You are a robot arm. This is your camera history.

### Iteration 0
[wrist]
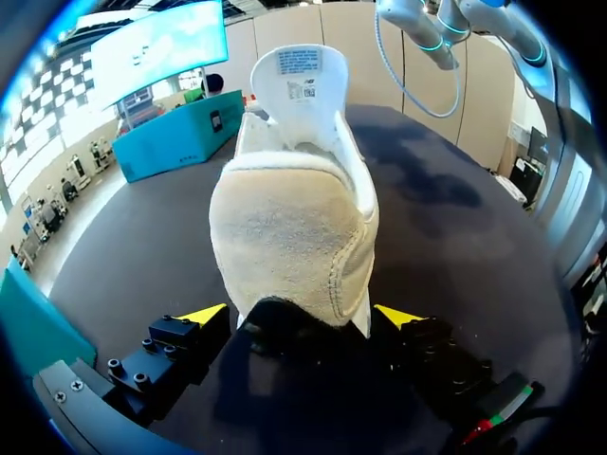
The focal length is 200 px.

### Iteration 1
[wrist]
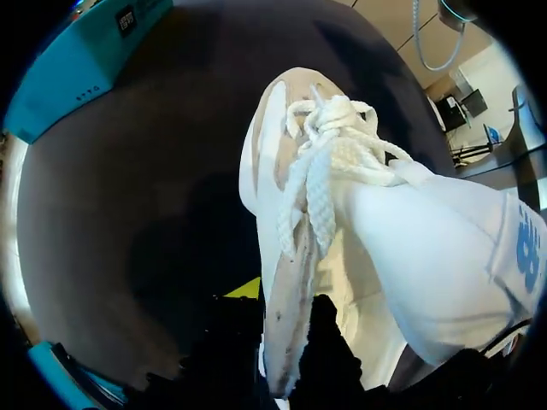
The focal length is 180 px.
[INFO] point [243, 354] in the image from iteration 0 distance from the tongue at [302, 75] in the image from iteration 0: 21 cm
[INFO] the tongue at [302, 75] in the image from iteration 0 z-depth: 12 cm
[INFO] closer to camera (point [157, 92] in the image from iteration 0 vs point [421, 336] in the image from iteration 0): Point [421, 336] in the image from iteration 0
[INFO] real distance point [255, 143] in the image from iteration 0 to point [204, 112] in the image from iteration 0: 35 cm
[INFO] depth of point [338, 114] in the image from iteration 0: 14 cm
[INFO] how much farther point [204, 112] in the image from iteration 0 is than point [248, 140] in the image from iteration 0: 23 cm
